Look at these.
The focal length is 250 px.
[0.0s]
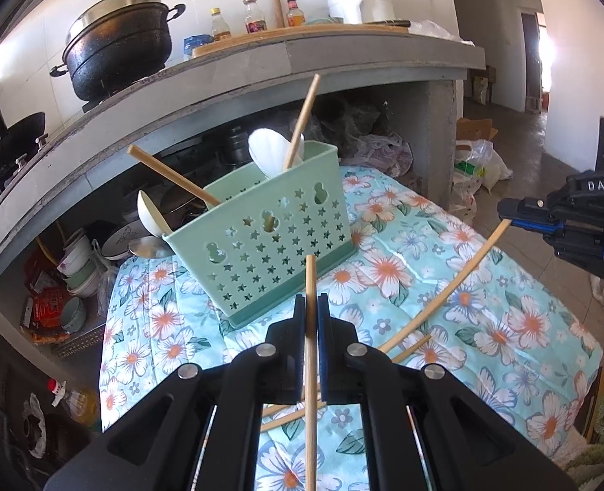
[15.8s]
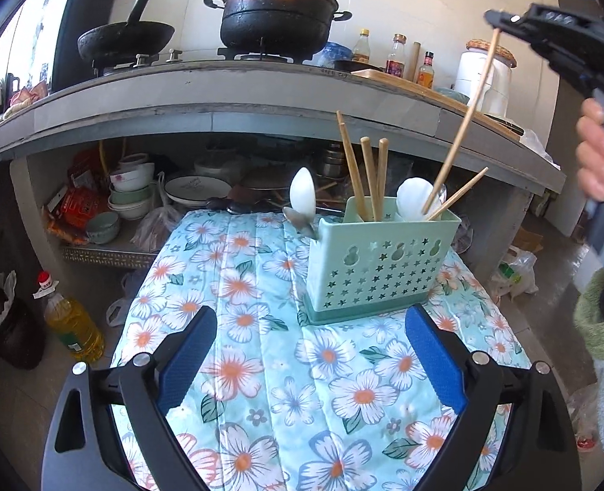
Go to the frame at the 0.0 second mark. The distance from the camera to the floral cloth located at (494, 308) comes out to 0.208m.
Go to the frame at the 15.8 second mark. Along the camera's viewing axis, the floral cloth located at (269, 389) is 0.215m out.
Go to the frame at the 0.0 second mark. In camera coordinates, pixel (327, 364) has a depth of 0.075m.
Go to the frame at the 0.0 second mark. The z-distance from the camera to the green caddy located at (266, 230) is 0.235m.
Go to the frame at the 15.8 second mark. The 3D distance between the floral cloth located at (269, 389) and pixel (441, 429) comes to 0.185m.
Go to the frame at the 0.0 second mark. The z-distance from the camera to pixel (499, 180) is 1.209m.
